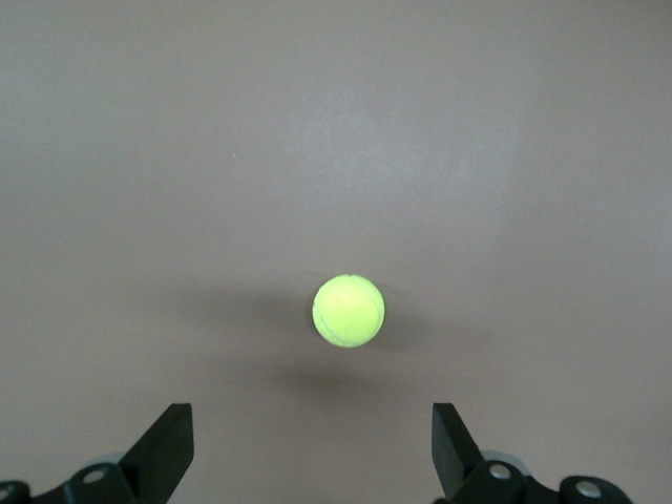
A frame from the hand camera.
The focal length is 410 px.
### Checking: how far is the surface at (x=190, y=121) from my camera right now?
39.1 centimetres

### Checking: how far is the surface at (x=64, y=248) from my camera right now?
40.4 centimetres

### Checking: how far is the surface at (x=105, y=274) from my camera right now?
40.5 centimetres

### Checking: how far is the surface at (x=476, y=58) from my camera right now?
38.2 centimetres

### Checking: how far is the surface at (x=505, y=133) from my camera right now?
38.8 centimetres

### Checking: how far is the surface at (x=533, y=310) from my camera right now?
40.2 centimetres

